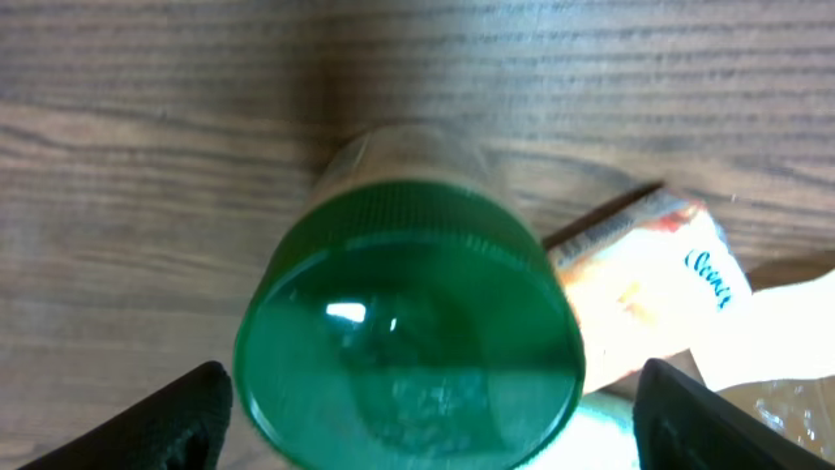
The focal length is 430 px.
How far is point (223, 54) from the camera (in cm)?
13.2
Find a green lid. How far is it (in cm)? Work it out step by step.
Position in the image: (410, 366)
Endpoints: (242, 325), (576, 325)
Size in the image = 576 - 242 = 334 px
True size ≈ 5.9 cm
Distance = focal length * true size / size in the image = 430 * 5.9 / 334 = 7.6 cm
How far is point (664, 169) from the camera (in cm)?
14.8
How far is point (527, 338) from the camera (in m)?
0.075
